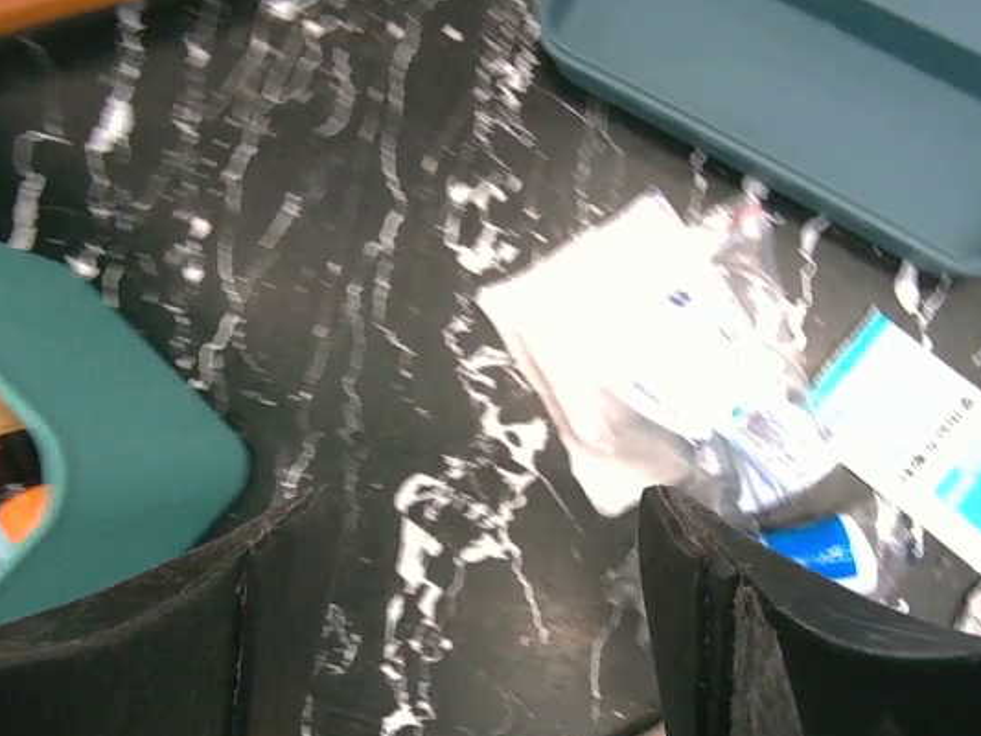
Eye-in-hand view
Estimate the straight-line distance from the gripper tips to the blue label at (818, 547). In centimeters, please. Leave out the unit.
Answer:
17.2
